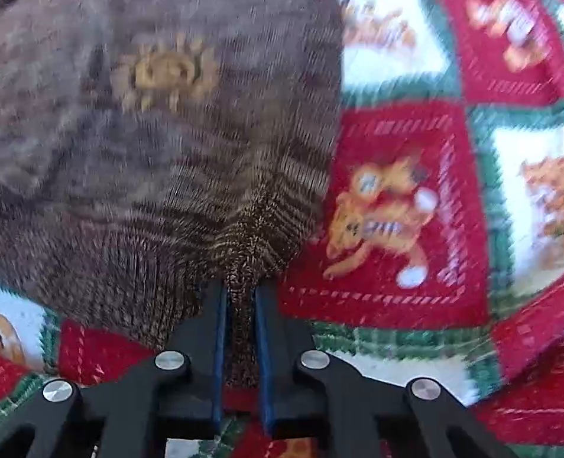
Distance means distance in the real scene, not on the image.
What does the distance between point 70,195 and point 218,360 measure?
11.7 centimetres

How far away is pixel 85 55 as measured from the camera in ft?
0.582

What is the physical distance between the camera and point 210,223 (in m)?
0.135

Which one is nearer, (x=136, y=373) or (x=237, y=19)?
(x=136, y=373)

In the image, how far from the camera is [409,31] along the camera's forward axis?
0.517 feet

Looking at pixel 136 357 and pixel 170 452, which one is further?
pixel 136 357

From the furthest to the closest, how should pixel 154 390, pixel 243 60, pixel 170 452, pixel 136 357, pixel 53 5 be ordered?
pixel 53 5
pixel 243 60
pixel 136 357
pixel 170 452
pixel 154 390

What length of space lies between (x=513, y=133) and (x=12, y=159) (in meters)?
0.263

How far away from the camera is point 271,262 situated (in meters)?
0.127

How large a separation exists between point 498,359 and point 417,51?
14.0 cm

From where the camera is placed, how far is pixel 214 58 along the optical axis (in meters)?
0.161

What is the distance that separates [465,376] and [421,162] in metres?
0.085

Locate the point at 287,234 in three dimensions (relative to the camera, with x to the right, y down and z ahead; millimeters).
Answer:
(2, 2, 132)

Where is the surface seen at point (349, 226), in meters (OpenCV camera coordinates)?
(0.026, -0.001, 0.137)

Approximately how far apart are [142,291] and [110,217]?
0.121ft

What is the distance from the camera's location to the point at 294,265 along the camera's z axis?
0.135m

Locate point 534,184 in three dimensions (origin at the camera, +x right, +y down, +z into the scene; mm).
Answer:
(112, -16, 130)

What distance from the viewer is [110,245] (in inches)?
5.34

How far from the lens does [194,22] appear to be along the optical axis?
6.79 inches

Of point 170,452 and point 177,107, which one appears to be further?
point 177,107

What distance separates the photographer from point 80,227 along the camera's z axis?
14.1 centimetres

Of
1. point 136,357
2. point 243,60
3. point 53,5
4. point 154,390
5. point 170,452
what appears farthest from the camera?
point 53,5

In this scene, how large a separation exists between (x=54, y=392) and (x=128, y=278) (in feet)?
0.246
